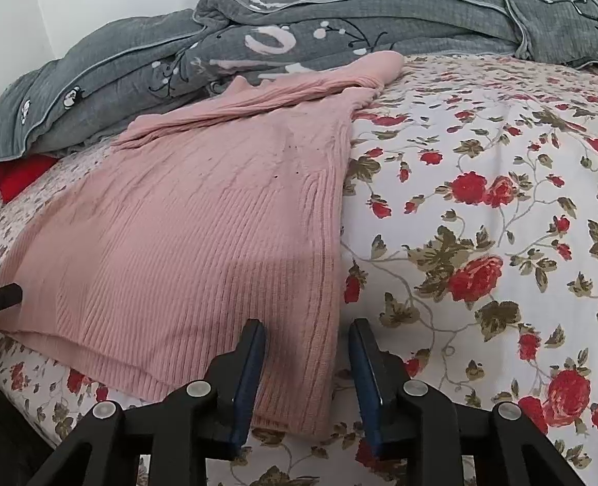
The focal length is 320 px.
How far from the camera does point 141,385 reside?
0.13 meters

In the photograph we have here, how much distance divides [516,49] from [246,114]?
50.3 centimetres

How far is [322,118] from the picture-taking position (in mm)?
211

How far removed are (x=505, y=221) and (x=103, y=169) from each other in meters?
0.37

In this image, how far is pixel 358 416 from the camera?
96mm

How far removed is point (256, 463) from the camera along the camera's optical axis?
94 millimetres

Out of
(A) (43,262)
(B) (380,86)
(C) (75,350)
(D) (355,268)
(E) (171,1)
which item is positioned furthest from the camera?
(E) (171,1)

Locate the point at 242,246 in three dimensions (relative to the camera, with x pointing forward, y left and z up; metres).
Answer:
(0.134, 0.024, -0.001)

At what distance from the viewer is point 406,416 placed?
0.227 feet

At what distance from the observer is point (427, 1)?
15.26 inches

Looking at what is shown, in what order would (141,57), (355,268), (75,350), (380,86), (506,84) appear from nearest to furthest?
1. (355,268)
2. (75,350)
3. (506,84)
4. (380,86)
5. (141,57)

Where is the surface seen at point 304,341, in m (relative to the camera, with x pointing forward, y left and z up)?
(0.108, -0.002, -0.034)

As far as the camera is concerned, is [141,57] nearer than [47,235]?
No

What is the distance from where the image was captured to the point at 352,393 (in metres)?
0.10

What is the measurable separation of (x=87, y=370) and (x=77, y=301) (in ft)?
0.14

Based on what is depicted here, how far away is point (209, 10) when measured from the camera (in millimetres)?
536

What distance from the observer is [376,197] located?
138mm

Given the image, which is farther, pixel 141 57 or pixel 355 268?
pixel 141 57

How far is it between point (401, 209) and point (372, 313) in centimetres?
4.7

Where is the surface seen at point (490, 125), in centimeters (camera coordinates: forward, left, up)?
(14.7, -10.8, 6.7)

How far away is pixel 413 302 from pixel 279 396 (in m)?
0.06

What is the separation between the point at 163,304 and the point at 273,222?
63 mm

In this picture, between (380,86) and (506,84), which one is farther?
(380,86)
